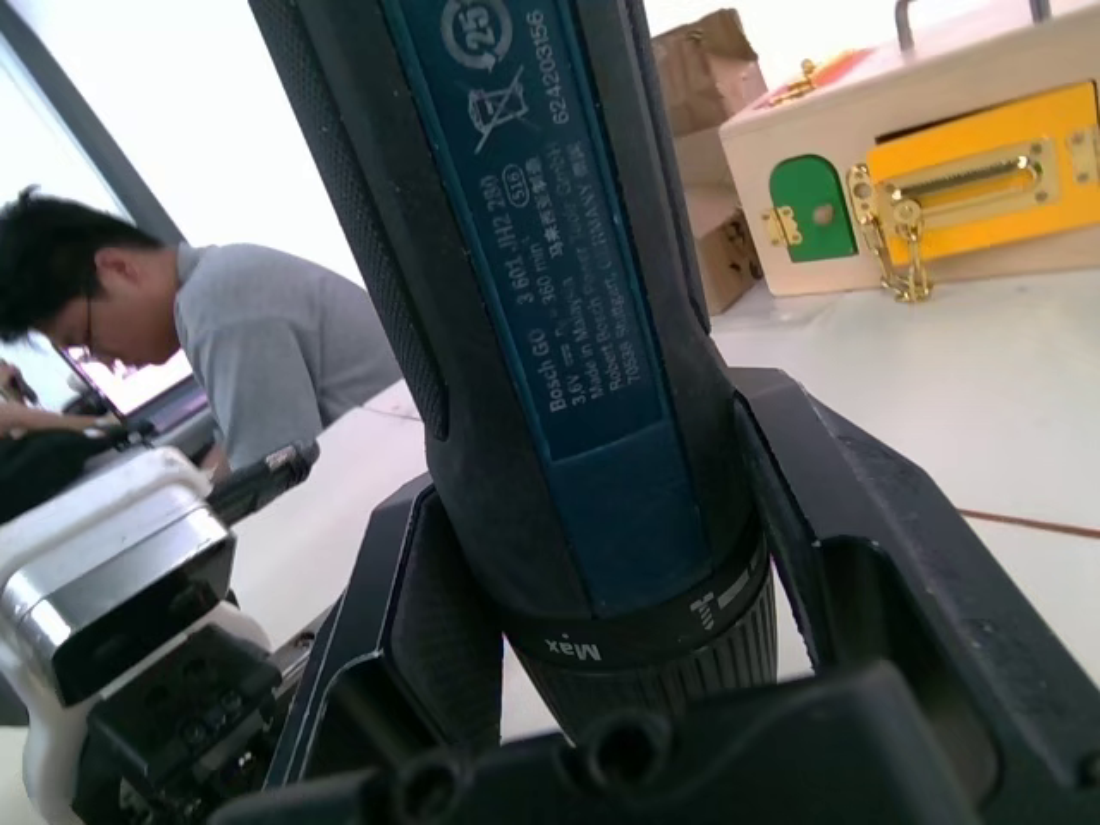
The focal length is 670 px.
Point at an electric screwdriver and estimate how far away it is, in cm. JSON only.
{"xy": [499, 164], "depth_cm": 5.8}
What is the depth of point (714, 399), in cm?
7.1
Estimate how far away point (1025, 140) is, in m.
0.313
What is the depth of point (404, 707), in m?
0.061
